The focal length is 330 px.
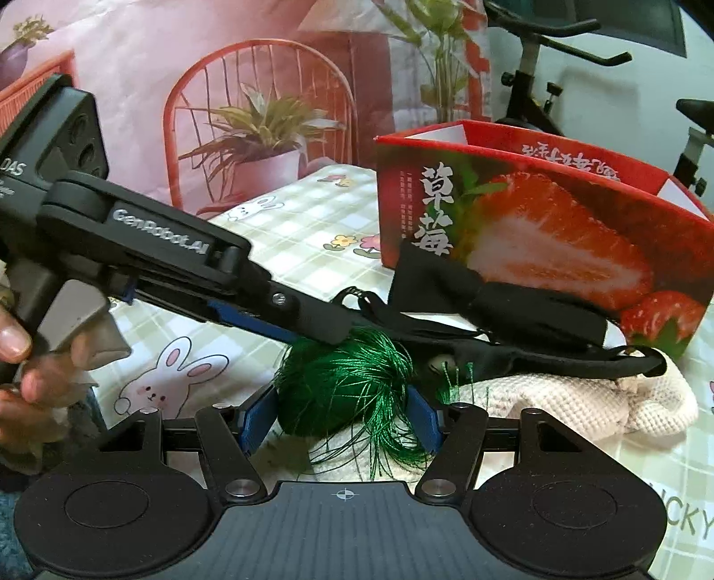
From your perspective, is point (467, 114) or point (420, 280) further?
point (467, 114)

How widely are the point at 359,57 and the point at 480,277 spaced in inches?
24.71

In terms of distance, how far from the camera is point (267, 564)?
3.7 cm

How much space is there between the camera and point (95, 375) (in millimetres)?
245

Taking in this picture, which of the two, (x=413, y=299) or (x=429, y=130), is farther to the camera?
(x=429, y=130)

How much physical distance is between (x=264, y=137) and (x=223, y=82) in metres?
0.146

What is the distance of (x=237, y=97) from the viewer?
1.676ft

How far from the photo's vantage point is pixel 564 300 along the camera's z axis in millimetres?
207

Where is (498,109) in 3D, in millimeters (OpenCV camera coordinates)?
(549, -702, 913)

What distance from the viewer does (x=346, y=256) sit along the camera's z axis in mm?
357

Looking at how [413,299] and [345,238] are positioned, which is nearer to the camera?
[413,299]

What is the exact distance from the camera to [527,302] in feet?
0.714

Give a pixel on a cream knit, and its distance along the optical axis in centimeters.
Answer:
[558,402], 14.7 centimeters

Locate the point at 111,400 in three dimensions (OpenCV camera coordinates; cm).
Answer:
(-18.8, 7.3, 22.0)

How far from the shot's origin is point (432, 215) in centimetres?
26.4

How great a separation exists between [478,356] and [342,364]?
3.65 inches

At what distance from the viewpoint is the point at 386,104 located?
2.223 feet

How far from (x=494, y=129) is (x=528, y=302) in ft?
0.944
